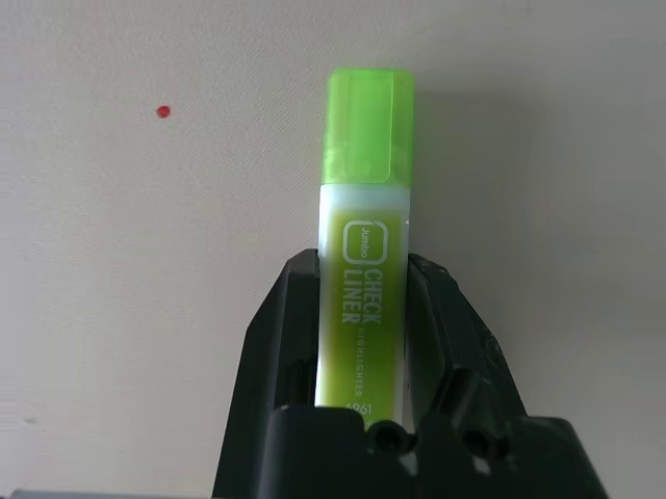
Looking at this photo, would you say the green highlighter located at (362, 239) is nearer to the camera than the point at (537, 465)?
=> no
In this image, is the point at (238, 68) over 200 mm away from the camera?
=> no
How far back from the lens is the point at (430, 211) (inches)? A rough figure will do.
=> I'd estimate 5 in.
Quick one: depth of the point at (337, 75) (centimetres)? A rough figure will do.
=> The point at (337, 75) sits about 11 cm away.
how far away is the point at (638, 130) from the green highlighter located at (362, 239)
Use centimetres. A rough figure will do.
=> Just about 9 cm.
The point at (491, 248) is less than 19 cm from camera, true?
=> yes
